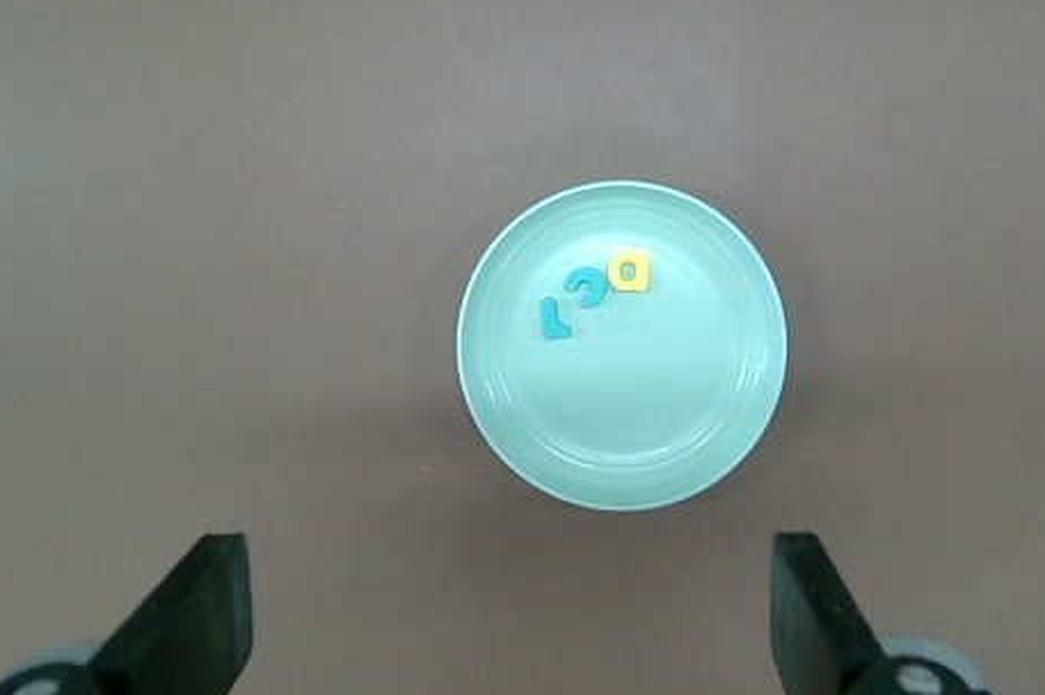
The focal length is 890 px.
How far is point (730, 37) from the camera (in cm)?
55.7
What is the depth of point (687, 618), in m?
0.551
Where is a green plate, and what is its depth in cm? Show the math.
Position in the image: (620, 332)
Opposite edges: (458, 346), (785, 346)
Size in pixels = 785 − 458 = 327 px
Physical size ≈ 19.6 cm
Depth = focal length × physical size ÷ size in pixels = 890 × 19.6 ÷ 327 = 53.3 cm
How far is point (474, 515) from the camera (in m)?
0.557
